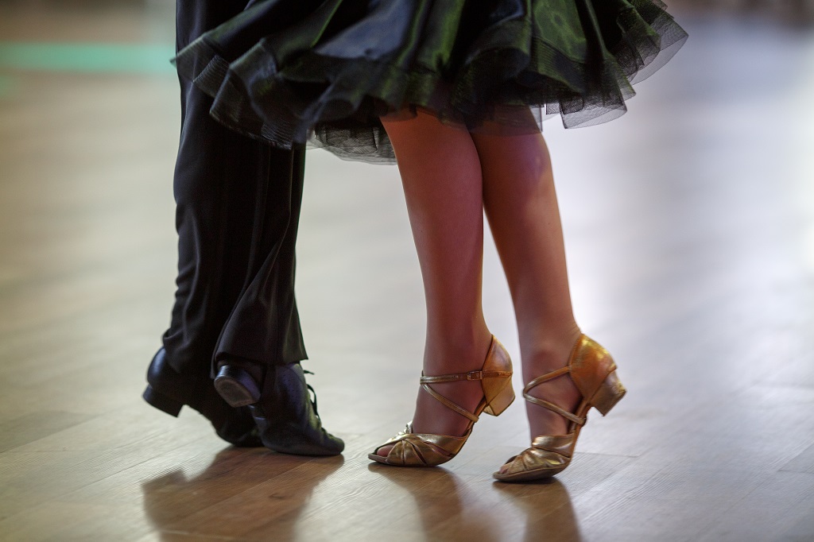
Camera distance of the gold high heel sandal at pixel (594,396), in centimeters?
194.3 centimeters
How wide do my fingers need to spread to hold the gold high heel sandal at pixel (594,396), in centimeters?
8.4 centimeters
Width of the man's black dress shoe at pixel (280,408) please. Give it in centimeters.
9.8 centimeters
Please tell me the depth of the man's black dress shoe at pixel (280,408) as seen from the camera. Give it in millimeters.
2039 millimeters
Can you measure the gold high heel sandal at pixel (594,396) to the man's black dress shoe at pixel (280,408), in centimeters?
40.1 centimeters
